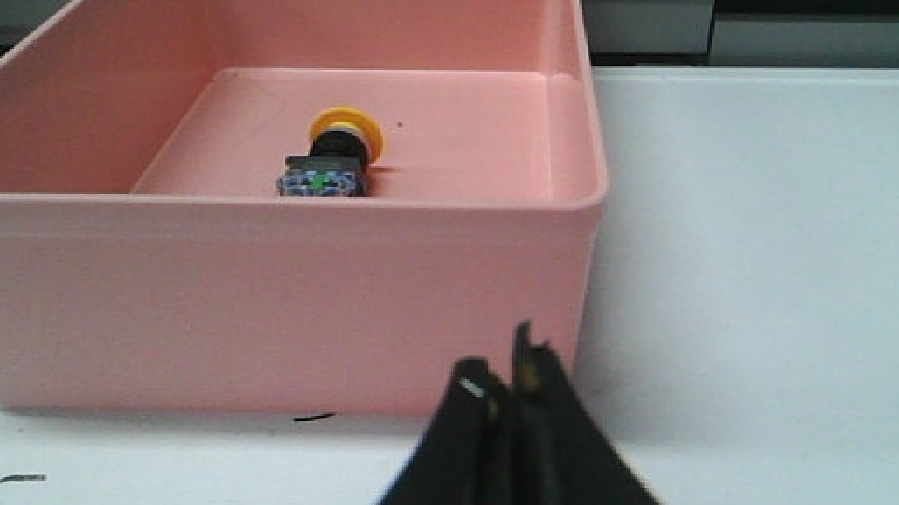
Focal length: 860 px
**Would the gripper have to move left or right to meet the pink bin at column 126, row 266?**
Left.

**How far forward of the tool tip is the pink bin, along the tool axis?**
0.155 m.

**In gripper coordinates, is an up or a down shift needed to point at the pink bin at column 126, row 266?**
Down.

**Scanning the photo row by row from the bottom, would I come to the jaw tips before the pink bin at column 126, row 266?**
Yes.

